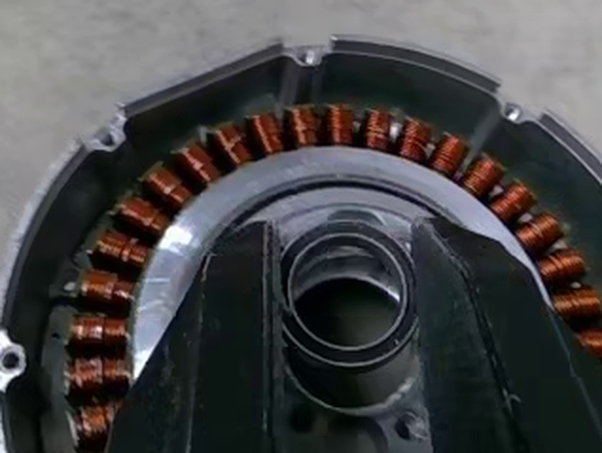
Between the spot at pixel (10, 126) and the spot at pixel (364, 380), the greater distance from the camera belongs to the spot at pixel (10, 126).
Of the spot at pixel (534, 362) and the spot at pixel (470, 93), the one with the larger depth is the spot at pixel (470, 93).
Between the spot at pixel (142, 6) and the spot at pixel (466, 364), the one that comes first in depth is the spot at pixel (466, 364).
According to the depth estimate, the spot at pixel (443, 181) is 118mm from the camera.
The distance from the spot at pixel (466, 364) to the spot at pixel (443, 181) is 50mm.
